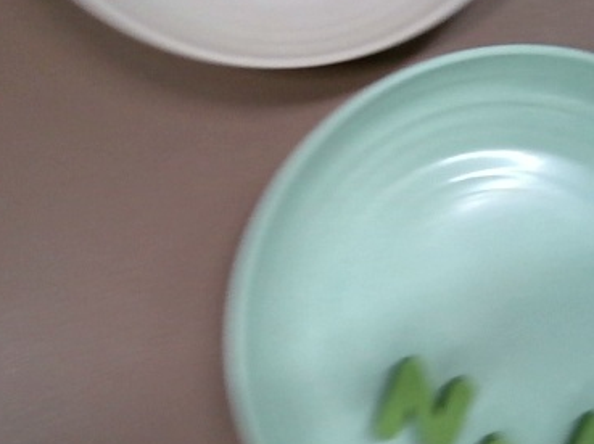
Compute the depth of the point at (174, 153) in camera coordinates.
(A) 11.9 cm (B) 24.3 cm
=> B
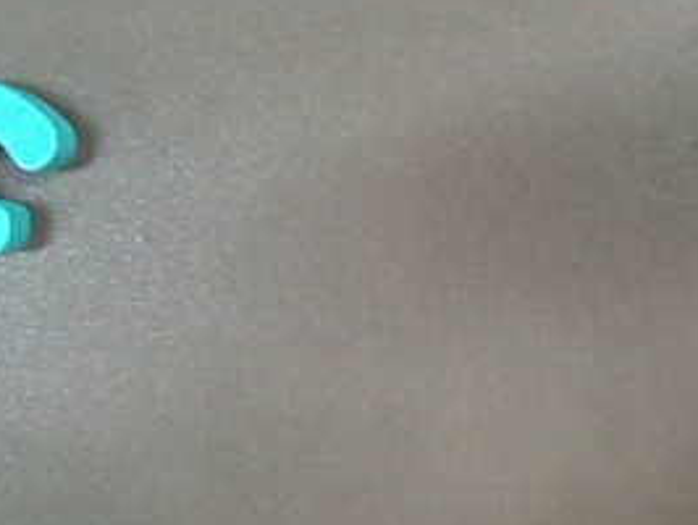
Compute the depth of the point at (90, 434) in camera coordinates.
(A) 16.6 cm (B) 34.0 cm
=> A
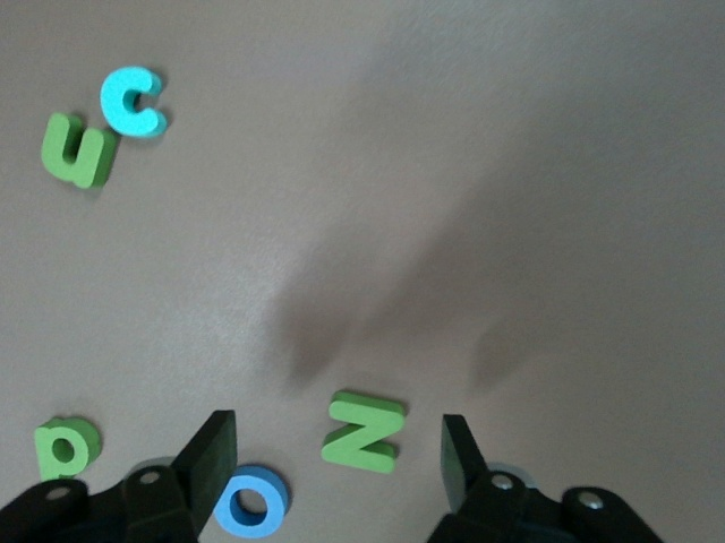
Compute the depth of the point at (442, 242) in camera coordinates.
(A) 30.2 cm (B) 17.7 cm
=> B
